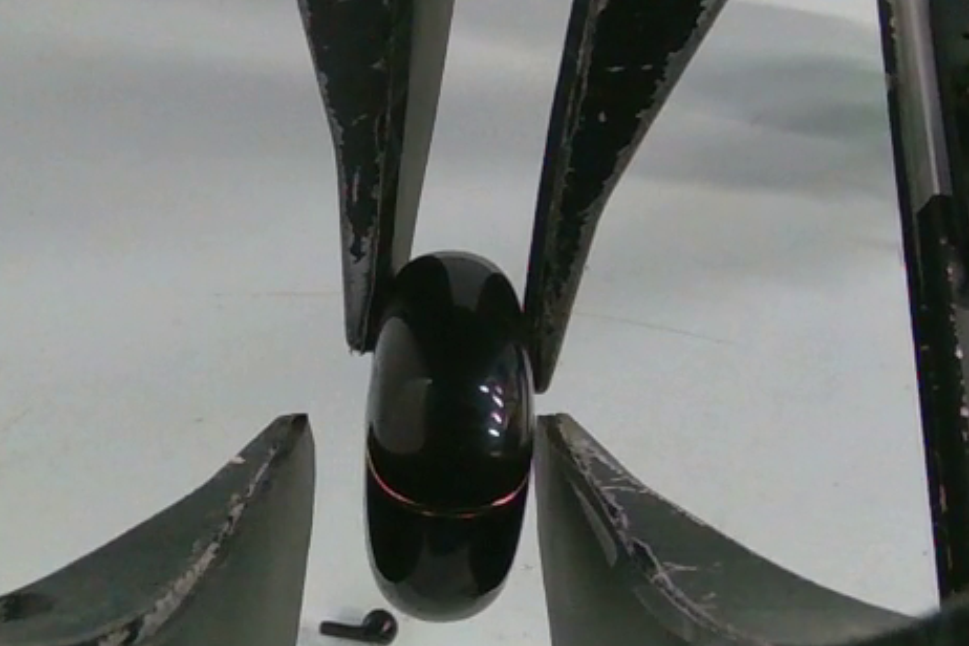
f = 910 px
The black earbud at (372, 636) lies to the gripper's left.
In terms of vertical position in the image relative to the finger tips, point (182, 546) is further down.
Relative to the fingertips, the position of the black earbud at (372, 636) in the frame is lower.
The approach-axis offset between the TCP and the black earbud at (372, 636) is 0.059 meters.
